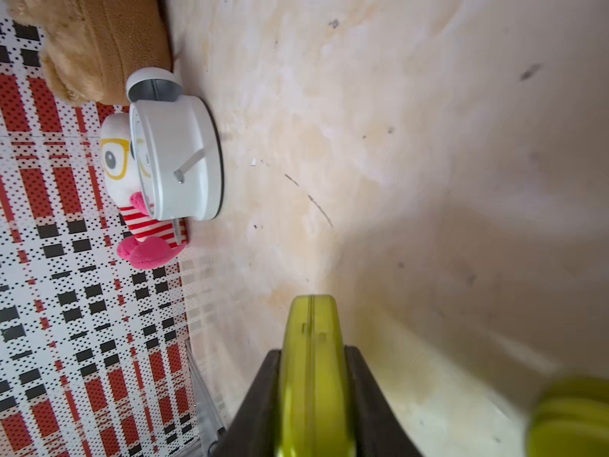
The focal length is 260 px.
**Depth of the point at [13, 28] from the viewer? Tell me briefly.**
The distance from the camera to the point at [13, 28] is 349 mm.

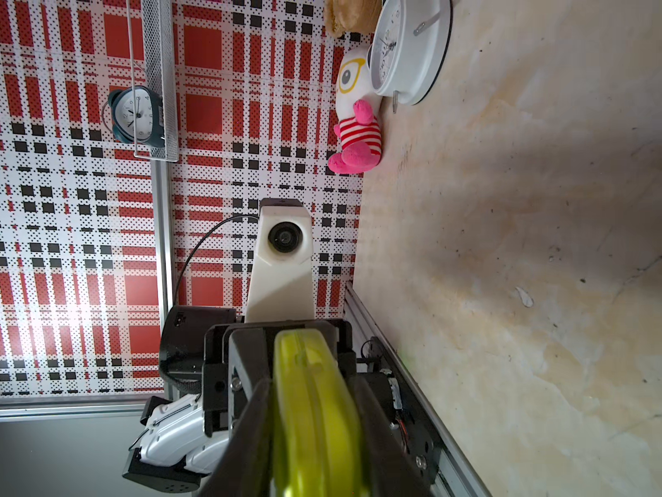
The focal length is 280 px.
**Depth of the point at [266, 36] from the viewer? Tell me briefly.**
The distance from the camera to the point at [266, 36] is 547 mm.

